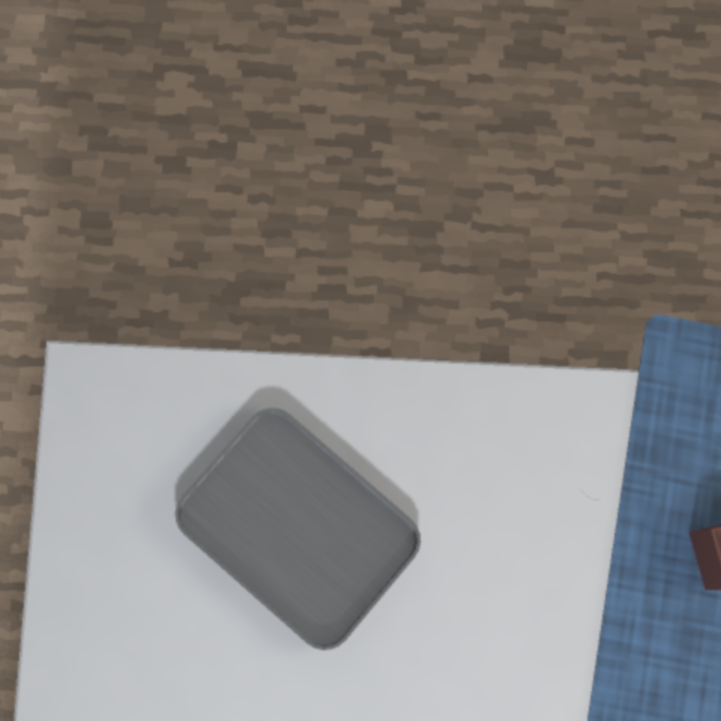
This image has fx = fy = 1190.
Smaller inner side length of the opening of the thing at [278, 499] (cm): 9.5 centimetres
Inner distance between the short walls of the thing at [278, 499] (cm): 12.9 centimetres
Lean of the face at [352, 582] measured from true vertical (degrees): 90°
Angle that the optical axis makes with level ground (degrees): 78°
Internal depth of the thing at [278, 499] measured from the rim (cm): 1.5 centimetres
